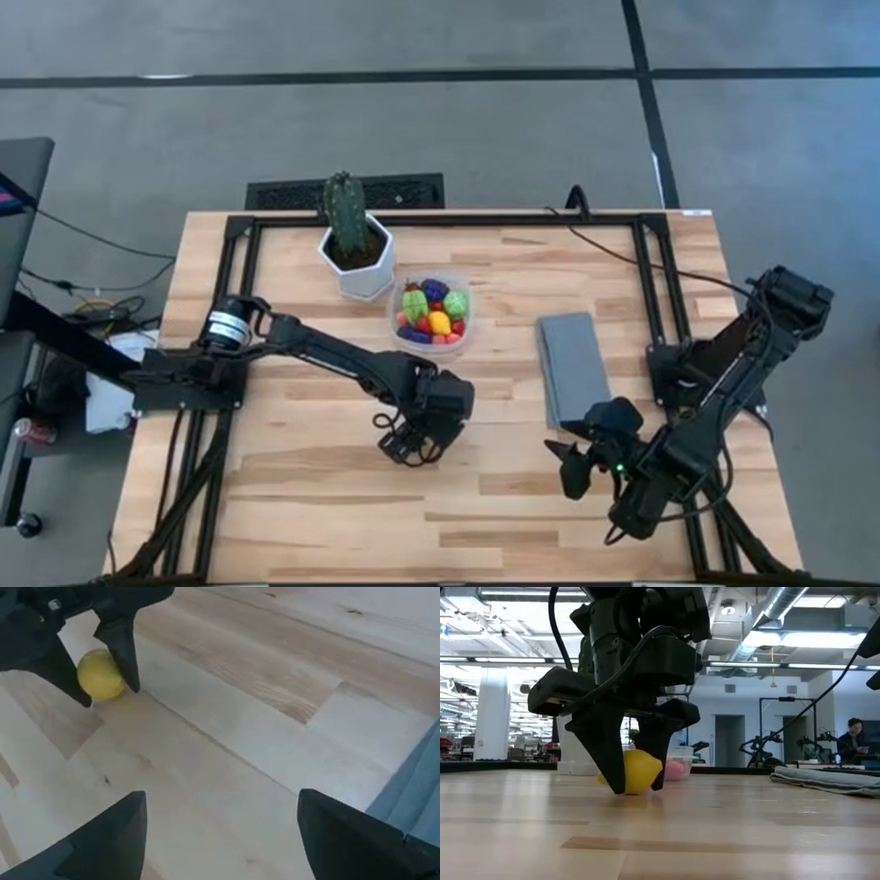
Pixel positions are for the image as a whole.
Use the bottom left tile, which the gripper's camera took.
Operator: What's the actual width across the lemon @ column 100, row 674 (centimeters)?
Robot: Around 3.6 cm
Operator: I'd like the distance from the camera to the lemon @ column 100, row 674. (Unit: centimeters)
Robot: Around 29.9 cm
